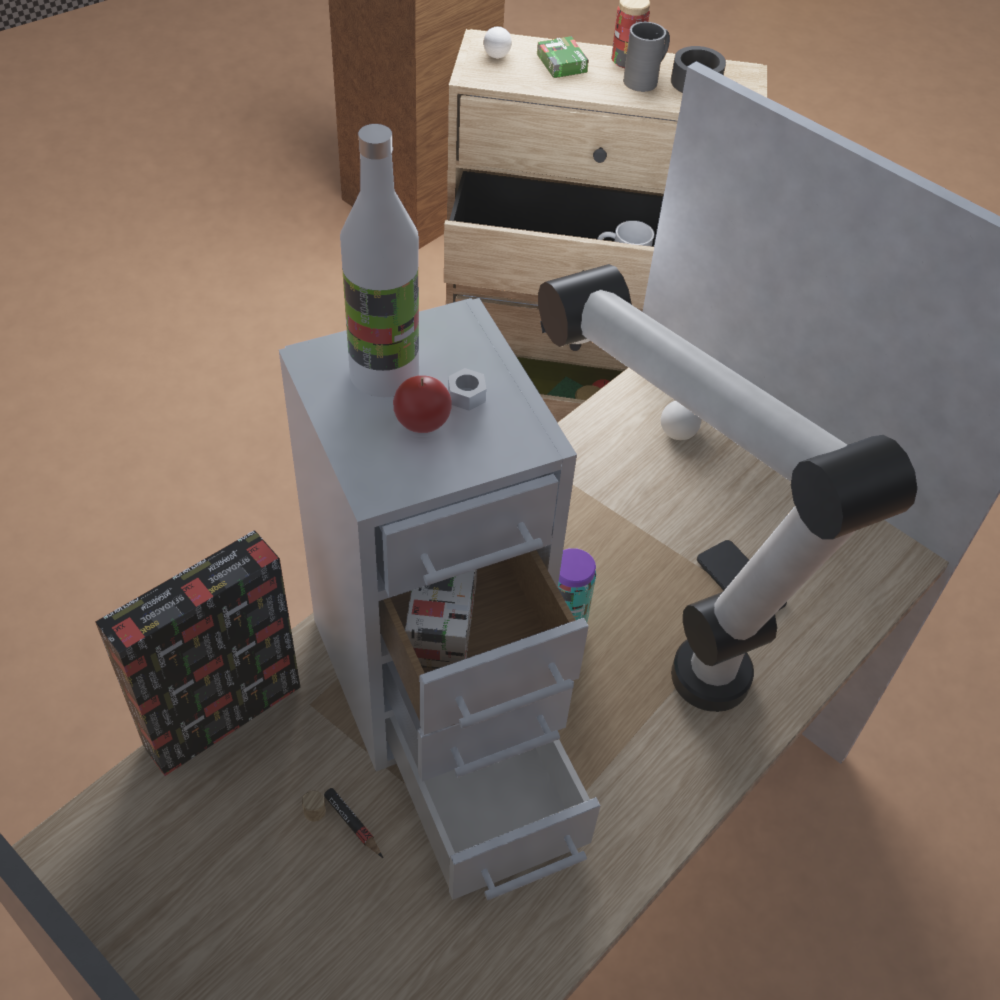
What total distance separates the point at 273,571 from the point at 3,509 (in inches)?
58.70

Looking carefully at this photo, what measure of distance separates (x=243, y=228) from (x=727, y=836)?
2.092 metres

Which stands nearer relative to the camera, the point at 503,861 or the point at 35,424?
the point at 503,861

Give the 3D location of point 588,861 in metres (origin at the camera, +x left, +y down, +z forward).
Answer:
(-0.113, 0.462, 1.533)

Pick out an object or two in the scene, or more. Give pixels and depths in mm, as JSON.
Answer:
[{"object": "ball", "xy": [679, 422], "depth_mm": 1954}, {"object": "box", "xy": [204, 651], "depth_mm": 1456}]

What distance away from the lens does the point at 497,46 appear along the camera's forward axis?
2.325 meters

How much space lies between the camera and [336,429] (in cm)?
125.7

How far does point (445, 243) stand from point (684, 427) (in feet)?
2.280

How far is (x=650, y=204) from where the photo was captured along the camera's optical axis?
247.3 cm

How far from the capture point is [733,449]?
1.995 meters

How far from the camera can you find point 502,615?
4.686ft

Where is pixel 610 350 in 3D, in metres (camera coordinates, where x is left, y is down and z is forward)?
(-0.137, -0.185, 1.487)

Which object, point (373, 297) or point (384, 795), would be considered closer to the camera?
point (373, 297)

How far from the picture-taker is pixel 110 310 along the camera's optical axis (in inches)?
122.12

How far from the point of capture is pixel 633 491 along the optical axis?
1927 mm

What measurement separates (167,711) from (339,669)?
0.249 meters

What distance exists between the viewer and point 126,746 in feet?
7.642
